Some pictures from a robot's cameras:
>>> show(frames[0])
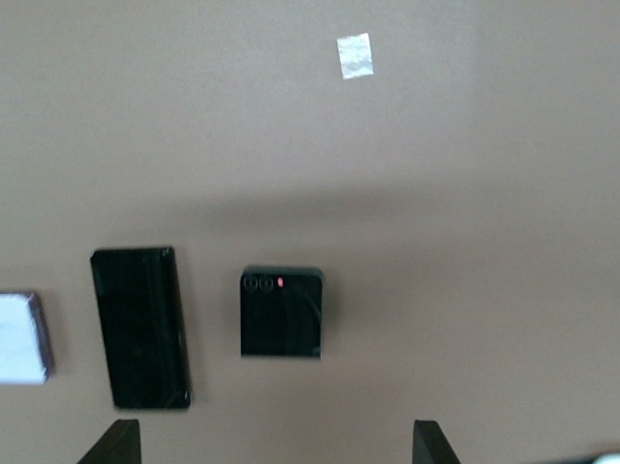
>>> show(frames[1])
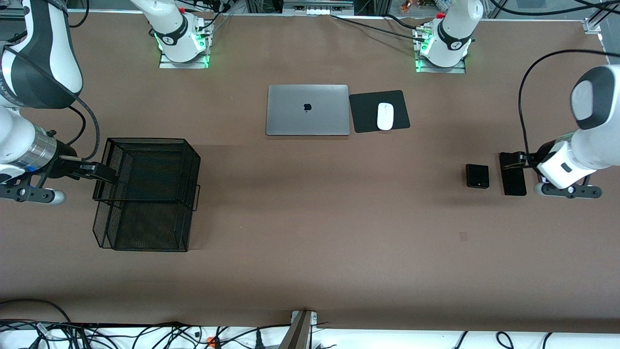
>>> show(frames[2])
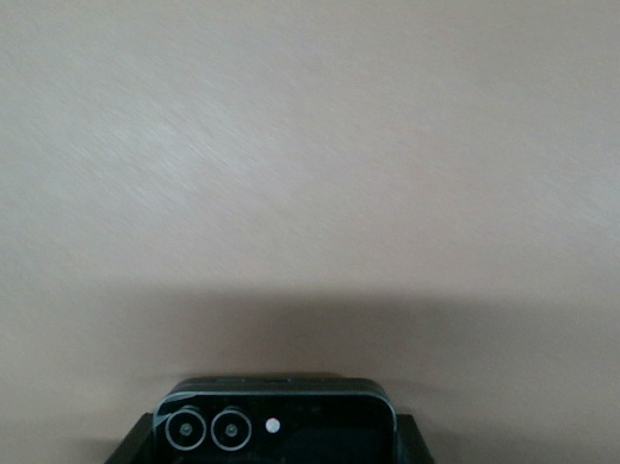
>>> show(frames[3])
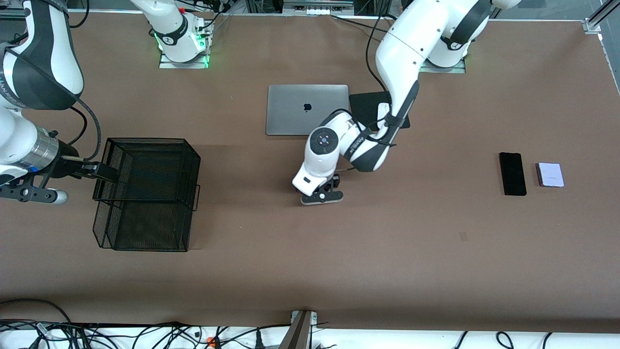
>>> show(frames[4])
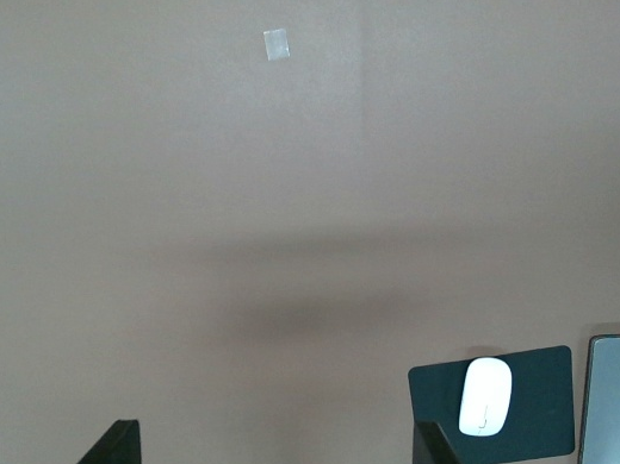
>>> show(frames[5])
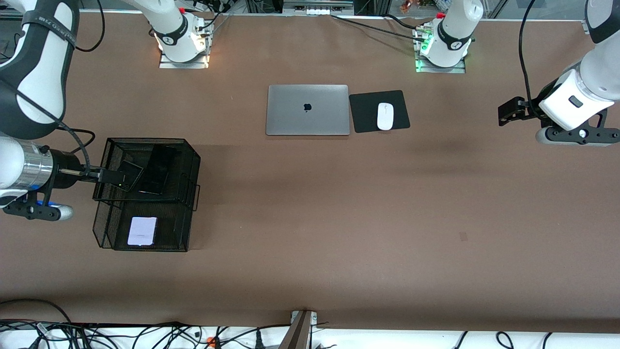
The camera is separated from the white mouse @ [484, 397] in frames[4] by 57.1 cm.
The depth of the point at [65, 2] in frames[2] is 15.1 cm.
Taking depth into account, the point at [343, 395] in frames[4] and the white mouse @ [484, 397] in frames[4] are 17.8 cm apart.
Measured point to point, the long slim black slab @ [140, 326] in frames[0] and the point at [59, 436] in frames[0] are 16.1 cm apart.
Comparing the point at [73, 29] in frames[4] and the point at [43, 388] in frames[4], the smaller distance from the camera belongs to the point at [73, 29] in frames[4].
